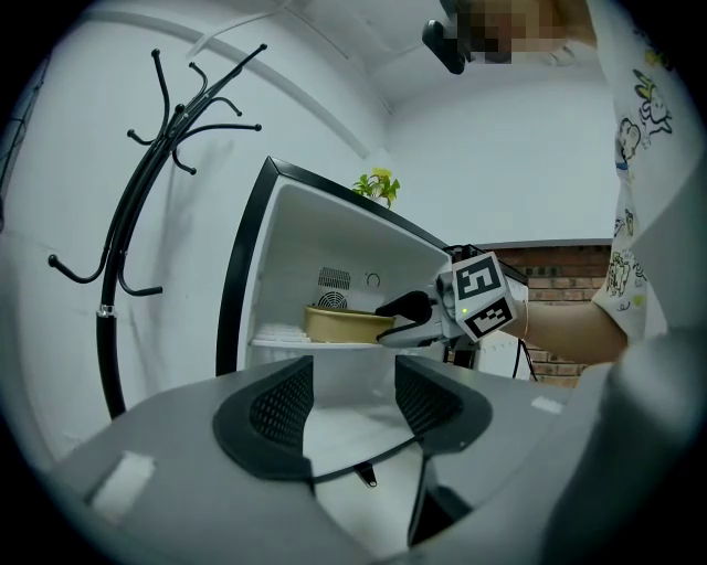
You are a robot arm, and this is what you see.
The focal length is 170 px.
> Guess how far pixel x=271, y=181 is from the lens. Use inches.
around 6.5 inches
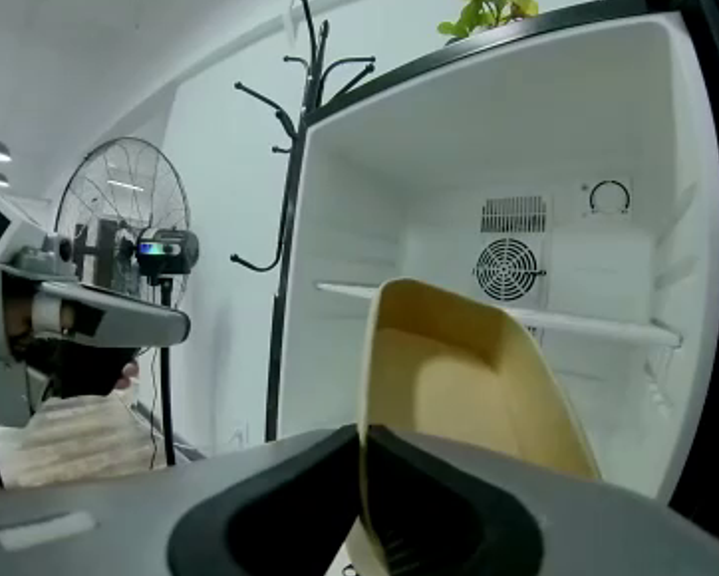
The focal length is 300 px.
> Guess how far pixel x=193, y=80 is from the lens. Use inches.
around 58.3 inches
